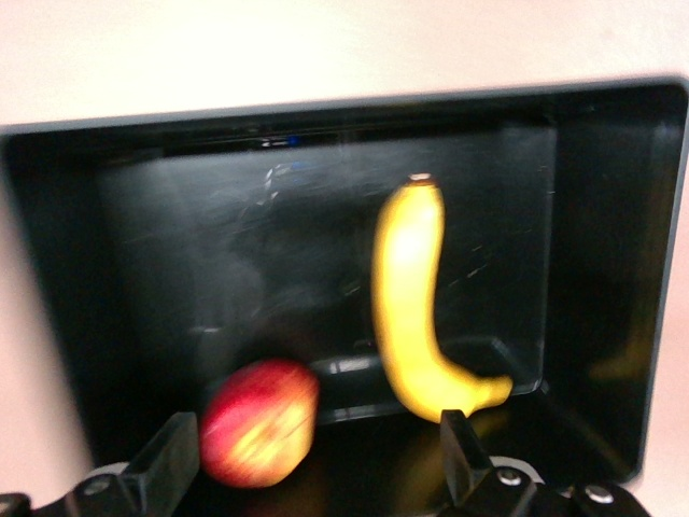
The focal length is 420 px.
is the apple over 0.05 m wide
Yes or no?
yes
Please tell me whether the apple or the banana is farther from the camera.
the banana
